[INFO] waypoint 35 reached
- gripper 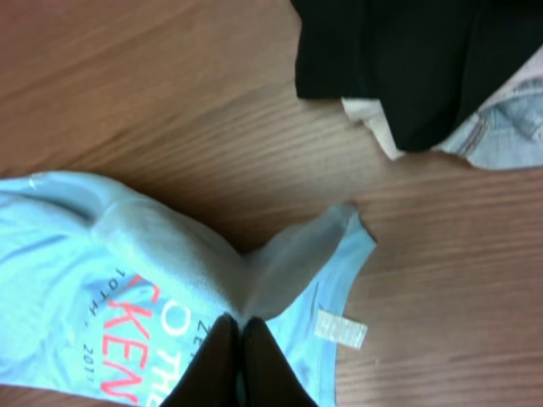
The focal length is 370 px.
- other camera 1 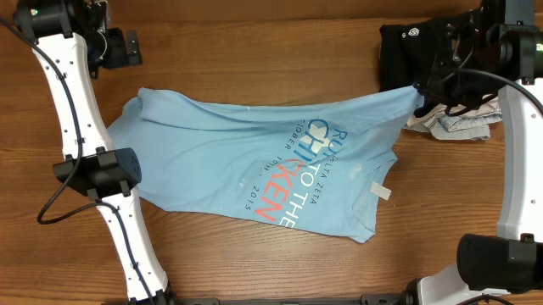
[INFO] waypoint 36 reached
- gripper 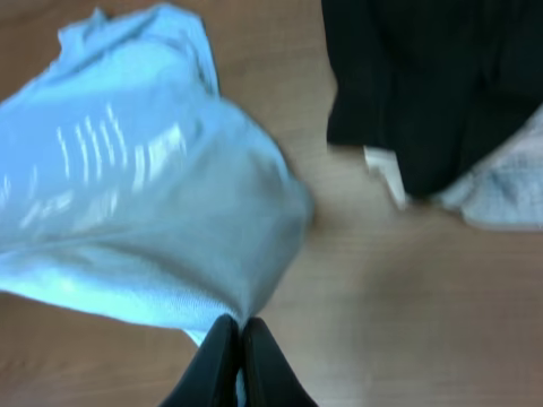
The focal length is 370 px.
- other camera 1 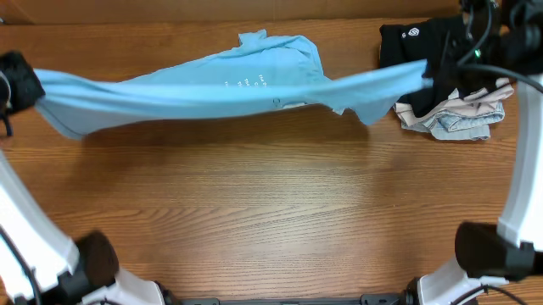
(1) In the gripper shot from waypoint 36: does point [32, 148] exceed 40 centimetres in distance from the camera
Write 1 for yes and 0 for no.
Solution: 1
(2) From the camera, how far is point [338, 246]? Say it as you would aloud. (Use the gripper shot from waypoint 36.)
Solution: Forty-two centimetres.
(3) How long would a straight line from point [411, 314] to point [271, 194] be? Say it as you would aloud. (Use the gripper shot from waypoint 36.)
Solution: Nineteen centimetres.
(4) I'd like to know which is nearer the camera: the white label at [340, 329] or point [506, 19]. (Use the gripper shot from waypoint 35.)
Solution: Point [506, 19].
